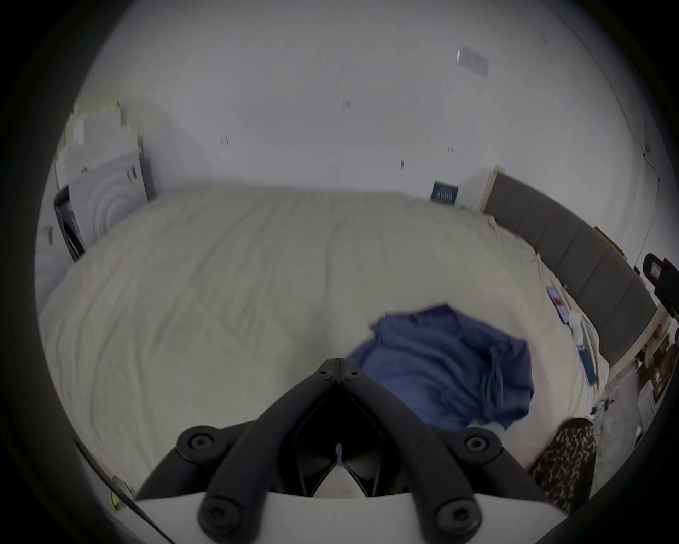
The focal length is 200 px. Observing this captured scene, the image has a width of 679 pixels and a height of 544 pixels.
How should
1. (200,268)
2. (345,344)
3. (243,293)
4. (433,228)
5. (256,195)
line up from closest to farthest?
(345,344) < (243,293) < (200,268) < (433,228) < (256,195)

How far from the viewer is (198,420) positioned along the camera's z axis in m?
0.175

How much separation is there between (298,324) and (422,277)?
12.14 inches

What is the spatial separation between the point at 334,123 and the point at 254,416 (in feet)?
3.657

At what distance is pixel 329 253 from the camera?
1.599 feet

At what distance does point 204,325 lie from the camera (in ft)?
0.956

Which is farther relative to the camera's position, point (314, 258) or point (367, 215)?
point (367, 215)

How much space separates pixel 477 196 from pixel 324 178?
0.977m

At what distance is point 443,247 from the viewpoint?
583mm

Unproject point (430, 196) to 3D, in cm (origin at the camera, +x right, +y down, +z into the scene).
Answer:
(54.2, -45.6, 106.3)

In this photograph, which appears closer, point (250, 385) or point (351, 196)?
point (250, 385)

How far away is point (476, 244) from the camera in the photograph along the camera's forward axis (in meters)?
0.639

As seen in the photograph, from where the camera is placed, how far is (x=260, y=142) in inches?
33.62

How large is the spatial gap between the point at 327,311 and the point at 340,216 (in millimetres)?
415

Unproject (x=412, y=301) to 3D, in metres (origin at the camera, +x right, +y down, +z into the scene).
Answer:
(0.149, 0.060, 0.390)

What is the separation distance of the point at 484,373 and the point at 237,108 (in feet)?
4.425

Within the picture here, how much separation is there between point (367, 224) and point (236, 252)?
411 mm

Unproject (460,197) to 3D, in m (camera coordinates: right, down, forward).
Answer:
(0.757, -0.471, 1.058)

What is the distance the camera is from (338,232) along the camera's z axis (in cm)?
57.5

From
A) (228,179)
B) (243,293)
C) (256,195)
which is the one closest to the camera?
(243,293)

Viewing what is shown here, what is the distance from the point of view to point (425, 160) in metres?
0.934

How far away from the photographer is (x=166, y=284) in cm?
34.0
